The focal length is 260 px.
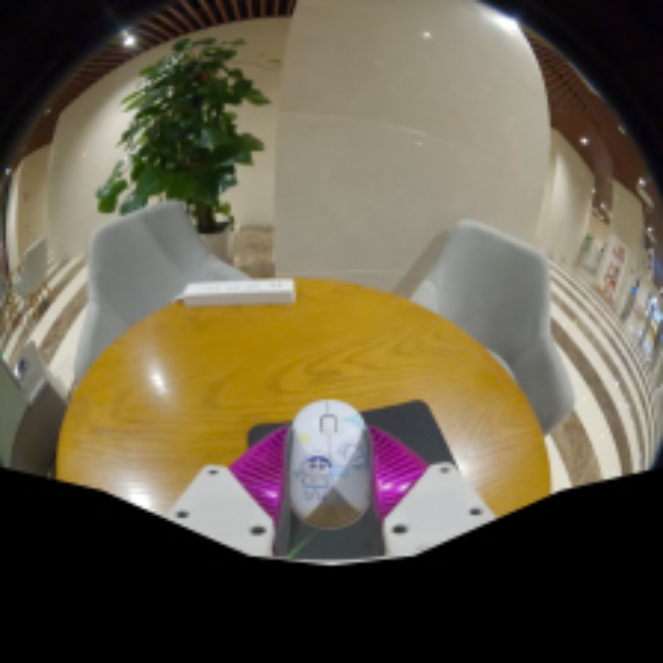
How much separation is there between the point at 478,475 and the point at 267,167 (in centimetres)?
345.2

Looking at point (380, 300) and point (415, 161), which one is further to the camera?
point (415, 161)

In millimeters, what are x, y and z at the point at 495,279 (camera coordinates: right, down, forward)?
(642, -200, 856)

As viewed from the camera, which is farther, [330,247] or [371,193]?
[330,247]

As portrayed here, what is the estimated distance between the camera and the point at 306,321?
1.551 feet

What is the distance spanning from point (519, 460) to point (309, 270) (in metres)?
0.933

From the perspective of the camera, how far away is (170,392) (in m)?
0.322

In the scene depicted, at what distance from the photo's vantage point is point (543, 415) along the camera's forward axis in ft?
1.942

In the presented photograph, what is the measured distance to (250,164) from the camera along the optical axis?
98.4 cm

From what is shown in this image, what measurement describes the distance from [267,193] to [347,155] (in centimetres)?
262.9

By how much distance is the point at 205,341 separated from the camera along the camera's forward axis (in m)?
0.408

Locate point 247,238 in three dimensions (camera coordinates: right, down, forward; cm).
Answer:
(-102.5, -111.6, 288.1)

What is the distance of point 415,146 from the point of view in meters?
0.740

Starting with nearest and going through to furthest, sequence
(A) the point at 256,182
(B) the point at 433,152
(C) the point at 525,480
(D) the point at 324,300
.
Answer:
(C) the point at 525,480
(D) the point at 324,300
(B) the point at 433,152
(A) the point at 256,182

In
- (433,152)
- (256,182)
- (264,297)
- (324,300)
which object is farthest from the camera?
(256,182)

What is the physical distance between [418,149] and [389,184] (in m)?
0.197

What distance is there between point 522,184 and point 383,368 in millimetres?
1285

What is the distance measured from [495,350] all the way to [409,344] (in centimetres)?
71.9

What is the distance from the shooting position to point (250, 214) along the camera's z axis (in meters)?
3.062

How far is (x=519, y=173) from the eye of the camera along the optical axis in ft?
2.706

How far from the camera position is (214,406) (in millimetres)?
315

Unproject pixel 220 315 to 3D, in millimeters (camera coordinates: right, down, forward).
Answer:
(-214, -30, 466)

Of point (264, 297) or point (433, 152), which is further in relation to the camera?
point (433, 152)
